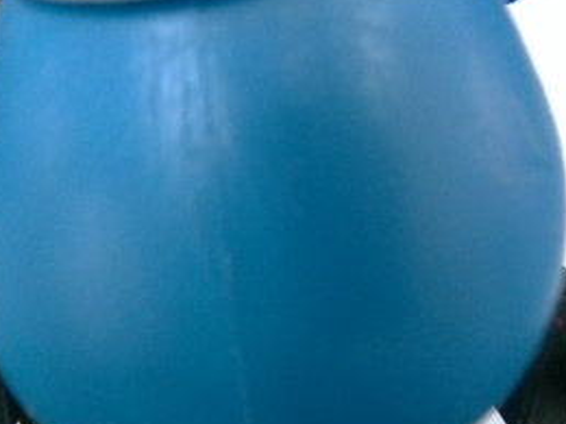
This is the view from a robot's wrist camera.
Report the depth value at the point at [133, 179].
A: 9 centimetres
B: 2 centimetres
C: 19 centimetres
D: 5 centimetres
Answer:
D
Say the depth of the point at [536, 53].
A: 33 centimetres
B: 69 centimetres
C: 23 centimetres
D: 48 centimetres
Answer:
A
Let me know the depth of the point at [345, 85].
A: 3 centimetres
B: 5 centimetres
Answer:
B
